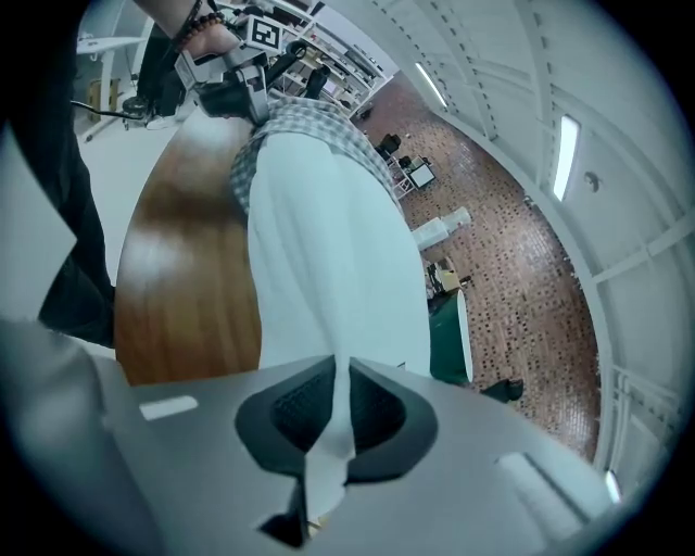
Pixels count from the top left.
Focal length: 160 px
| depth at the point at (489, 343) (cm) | 188.4 |
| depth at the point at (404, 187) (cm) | 317.0 |
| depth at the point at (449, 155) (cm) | 267.8 |
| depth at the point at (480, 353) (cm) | 193.9 |
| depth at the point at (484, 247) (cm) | 214.7 |
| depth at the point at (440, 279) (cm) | 229.1 |
